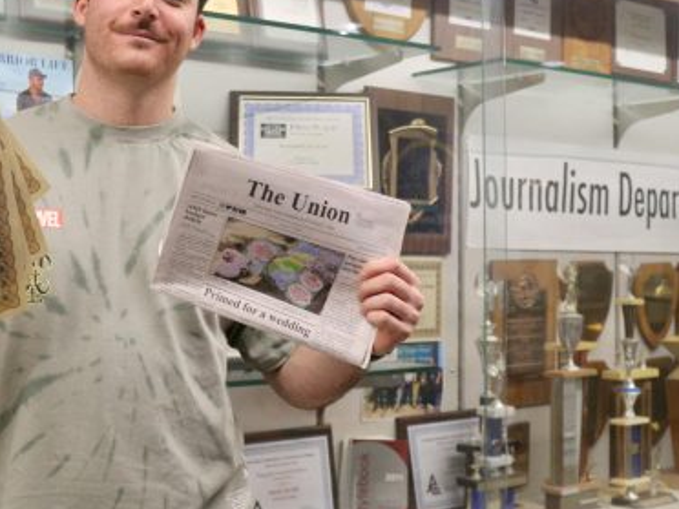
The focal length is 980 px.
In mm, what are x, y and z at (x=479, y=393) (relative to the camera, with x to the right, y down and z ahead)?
(312, 311, 2233)

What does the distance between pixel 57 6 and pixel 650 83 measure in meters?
1.66

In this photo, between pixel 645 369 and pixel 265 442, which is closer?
pixel 265 442

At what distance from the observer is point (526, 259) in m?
2.44

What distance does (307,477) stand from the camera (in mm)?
2045

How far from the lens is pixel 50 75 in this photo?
173 cm

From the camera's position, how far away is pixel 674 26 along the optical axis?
9.07ft

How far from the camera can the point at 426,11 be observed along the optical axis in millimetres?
2244

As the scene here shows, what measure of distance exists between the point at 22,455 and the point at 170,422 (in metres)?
0.18

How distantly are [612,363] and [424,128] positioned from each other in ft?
2.75

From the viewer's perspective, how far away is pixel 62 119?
131 centimetres

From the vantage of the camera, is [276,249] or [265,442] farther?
[265,442]

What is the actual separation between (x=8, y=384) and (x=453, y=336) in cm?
123

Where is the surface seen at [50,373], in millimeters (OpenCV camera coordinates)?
(-360, 148, 1208)

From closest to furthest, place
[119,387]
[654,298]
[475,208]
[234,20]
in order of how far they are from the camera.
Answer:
[119,387], [234,20], [475,208], [654,298]

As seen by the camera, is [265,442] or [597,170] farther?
[597,170]

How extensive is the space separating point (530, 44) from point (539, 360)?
0.80m

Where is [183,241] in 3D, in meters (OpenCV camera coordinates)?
(-0.19, -0.02, 1.21)

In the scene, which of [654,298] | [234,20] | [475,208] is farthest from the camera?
[654,298]

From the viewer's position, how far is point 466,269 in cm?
225

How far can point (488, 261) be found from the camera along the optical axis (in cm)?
226

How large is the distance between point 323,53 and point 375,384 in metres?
0.71

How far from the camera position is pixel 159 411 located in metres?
1.24
